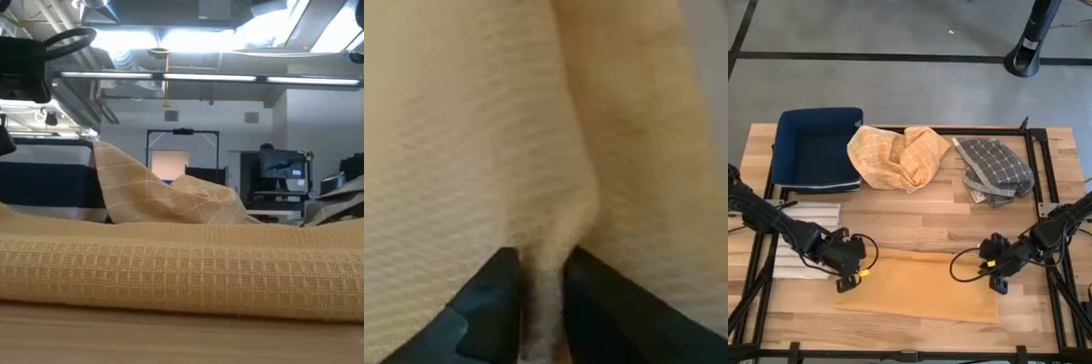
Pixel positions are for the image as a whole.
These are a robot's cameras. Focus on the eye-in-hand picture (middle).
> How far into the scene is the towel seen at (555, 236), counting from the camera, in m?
0.102m
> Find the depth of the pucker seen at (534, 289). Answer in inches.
3.9in
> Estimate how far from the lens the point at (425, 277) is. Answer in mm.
113mm
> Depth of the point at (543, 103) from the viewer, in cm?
10.7cm
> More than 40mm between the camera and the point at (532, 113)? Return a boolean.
True
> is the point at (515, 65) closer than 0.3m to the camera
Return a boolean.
True
